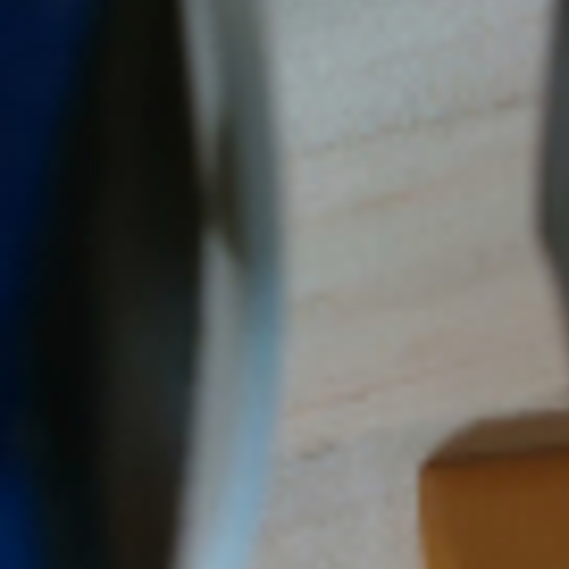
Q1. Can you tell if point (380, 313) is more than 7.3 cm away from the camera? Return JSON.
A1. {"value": true}

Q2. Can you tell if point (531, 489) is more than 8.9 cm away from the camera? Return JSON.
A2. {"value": true}

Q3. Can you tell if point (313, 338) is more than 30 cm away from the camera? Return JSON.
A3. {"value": false}

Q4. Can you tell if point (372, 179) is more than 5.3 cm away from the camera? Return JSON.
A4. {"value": true}

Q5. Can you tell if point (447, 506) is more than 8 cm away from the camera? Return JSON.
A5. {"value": true}

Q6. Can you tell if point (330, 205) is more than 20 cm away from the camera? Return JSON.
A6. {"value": false}

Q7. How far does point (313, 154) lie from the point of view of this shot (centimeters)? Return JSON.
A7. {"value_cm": 10.9}

